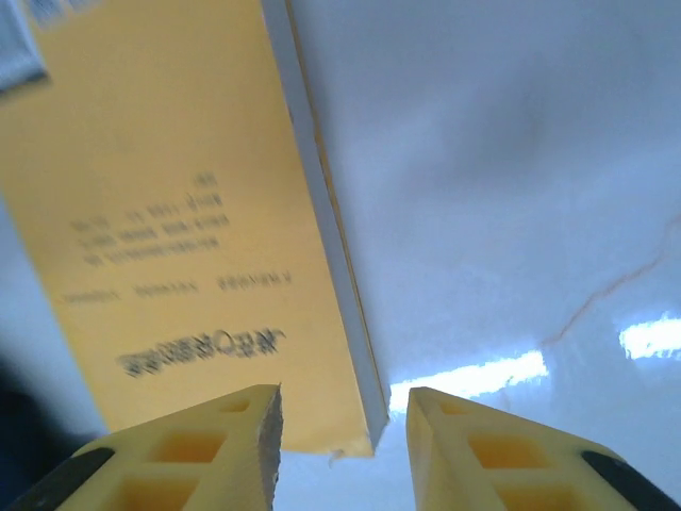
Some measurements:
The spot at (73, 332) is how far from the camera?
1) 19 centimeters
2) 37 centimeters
1
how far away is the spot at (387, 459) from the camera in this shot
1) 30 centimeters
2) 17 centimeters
2
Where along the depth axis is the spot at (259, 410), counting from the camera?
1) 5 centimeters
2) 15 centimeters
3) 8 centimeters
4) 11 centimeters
3
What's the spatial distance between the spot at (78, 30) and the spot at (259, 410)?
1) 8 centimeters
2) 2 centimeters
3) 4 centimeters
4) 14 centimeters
4
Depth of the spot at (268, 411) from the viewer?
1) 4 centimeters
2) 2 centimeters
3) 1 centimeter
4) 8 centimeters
4
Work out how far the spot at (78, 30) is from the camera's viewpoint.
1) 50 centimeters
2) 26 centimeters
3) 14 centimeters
3
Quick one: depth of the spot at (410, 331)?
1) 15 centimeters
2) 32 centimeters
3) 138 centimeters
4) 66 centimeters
1
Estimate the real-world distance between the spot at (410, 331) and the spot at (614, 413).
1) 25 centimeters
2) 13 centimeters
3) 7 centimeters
3
